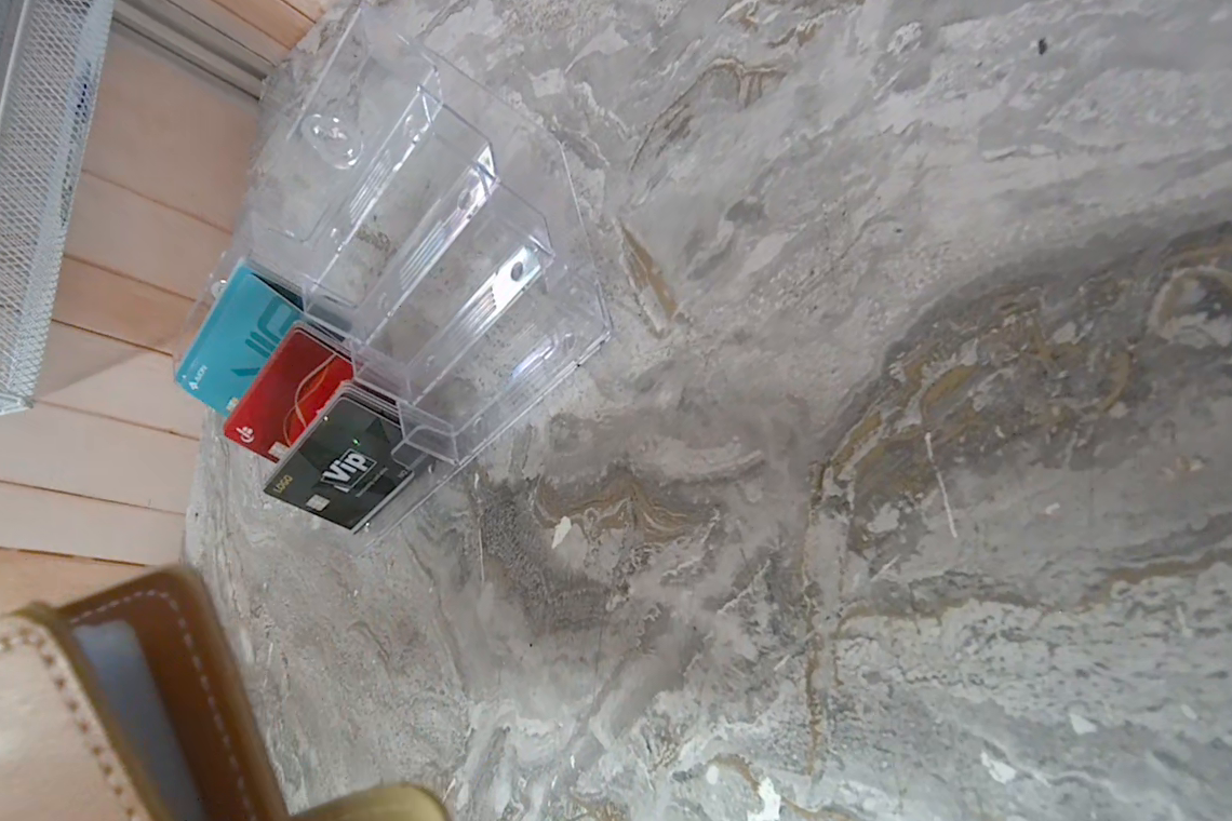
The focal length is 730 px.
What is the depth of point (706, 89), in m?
0.263
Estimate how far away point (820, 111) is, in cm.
22.6
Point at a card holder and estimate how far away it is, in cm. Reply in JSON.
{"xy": [27, 797], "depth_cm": 9.5}
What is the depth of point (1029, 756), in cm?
15.9
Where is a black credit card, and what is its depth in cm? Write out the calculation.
Pixel: (337, 478)
Endpoints: (304, 433), (385, 500)
Apparent size = √((385 − 304)² + (500 − 433)²) = 105 px
Actual size ≈ 5.2 cm
Depth = focal length × actual size / apparent size = 730 × 5.2 / 105 = 36.2 cm
